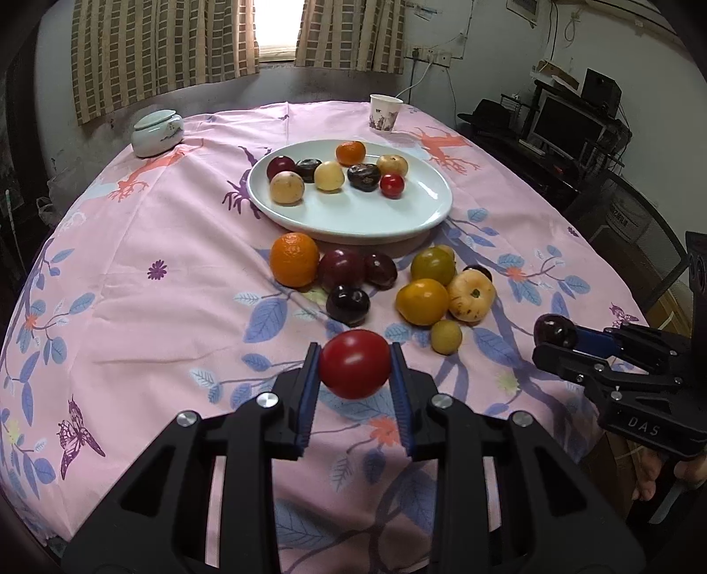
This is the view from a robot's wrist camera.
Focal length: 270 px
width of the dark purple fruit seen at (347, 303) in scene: 3.1 centimetres
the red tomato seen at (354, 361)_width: 3.0 centimetres
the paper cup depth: 48.1 centimetres
